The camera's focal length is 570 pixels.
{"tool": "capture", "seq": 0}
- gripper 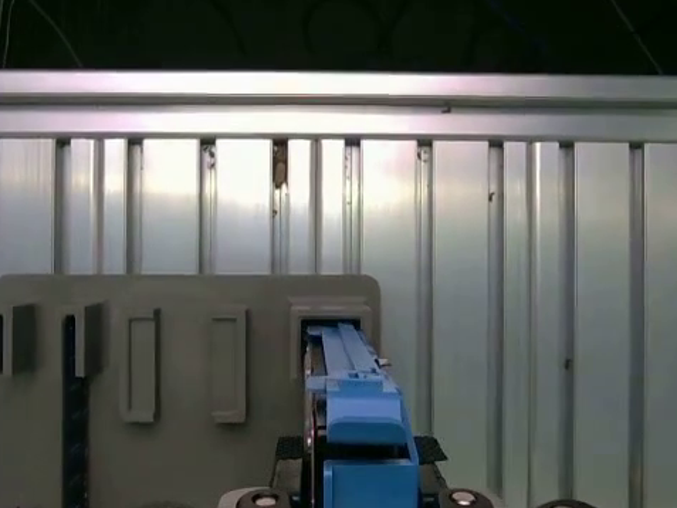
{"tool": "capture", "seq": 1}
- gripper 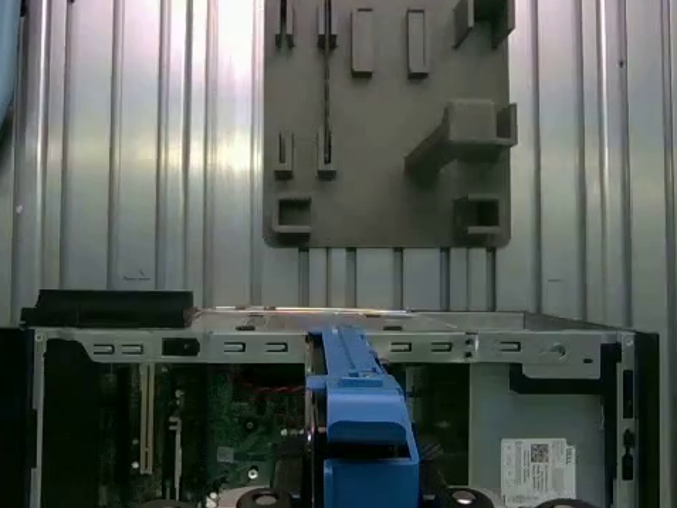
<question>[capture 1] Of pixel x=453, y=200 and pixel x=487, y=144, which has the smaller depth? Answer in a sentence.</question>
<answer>Measured from the camera, the closer of pixel x=453, y=200 and pixel x=487, y=144 is pixel x=487, y=144.</answer>
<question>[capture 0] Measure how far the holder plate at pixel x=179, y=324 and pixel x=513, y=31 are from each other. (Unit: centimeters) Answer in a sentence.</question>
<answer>Pixel x=513, y=31 lies at a distance from the holder plate at pixel x=179, y=324 of about 108.1 centimeters.</answer>
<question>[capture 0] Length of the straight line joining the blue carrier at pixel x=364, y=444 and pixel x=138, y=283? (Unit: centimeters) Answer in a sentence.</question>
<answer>As the crow flies, the blue carrier at pixel x=364, y=444 to pixel x=138, y=283 is 20.3 centimeters.</answer>
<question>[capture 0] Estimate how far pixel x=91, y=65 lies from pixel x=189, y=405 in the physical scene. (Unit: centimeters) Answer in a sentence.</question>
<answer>Pixel x=189, y=405 and pixel x=91, y=65 are 104.0 centimeters apart.</answer>
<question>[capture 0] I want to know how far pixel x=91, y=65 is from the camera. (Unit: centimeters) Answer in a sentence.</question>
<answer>The picture puts pixel x=91, y=65 at a depth of 112.3 centimeters.</answer>
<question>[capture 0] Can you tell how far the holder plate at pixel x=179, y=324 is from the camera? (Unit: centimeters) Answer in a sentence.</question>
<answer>The range from the camera to the holder plate at pixel x=179, y=324 is 29.6 centimeters.</answer>
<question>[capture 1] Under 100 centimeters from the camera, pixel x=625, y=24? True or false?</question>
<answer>True</answer>
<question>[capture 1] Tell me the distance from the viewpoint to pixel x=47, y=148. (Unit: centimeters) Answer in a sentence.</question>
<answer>Pixel x=47, y=148 has a depth from the camera of 46.1 centimeters.</answer>
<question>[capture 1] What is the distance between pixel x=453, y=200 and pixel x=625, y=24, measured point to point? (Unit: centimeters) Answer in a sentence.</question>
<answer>In the real scene, pixel x=453, y=200 and pixel x=625, y=24 are separated by 22.7 centimeters, point to point.</answer>
